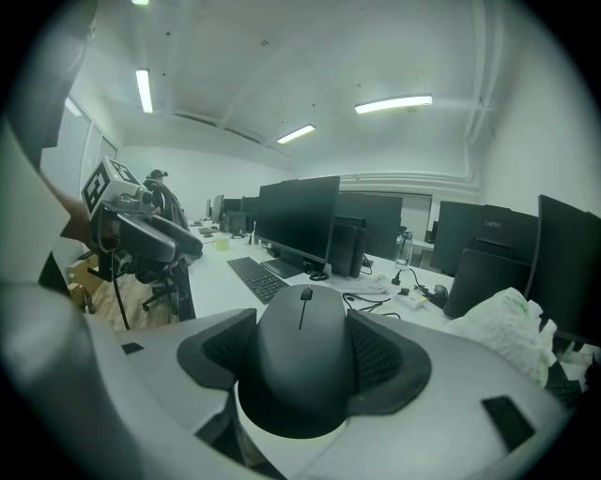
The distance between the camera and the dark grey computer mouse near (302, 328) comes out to 0.08 meters.
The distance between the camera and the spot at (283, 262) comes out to 0.80 meters.
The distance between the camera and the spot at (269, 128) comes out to 3.48 meters.
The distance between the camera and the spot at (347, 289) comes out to 0.54 meters.
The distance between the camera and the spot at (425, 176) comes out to 2.09 meters.
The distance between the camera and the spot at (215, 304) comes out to 0.38 meters.
